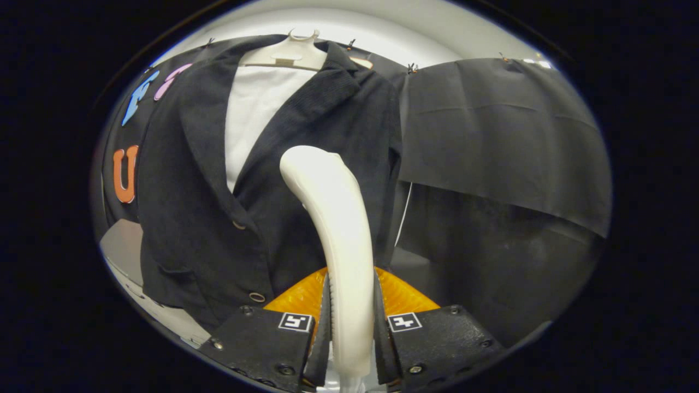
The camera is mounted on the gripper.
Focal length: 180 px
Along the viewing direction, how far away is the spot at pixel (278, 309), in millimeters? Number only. 73
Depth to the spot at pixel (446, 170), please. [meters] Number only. 0.567
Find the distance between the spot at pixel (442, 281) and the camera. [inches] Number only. 24.9
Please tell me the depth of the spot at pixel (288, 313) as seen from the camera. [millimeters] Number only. 64
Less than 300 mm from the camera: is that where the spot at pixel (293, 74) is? Yes.
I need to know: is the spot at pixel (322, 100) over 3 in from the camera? Yes.
